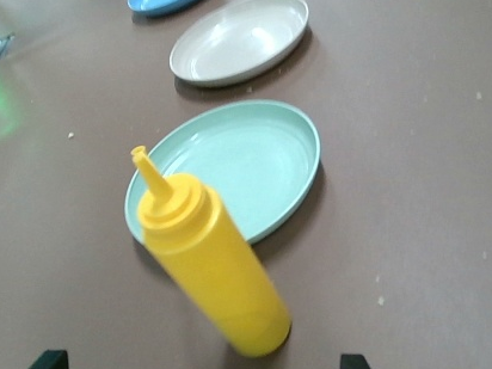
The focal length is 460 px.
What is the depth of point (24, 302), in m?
0.453
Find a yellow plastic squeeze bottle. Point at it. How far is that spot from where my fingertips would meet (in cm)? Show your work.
Where the fingertips would meet: at (209, 363), depth ≈ 16.4 cm
Yellow plastic squeeze bottle: at (192, 235), depth ≈ 22.5 cm
Forward = object depth - fingertip depth = 22.5 - 16.4 = 6.1 cm
Right of the fingertips ≈ -1.2 cm
Down from the fingertips ≈ -4.0 cm
Distance = sqrt(forward^2 + right^2 + down^2) = sqrt(6.1^2 + (-1.2)^2 + (-4.0)^2) = 7.4 cm
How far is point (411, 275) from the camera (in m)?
0.325
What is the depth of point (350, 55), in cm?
53.5
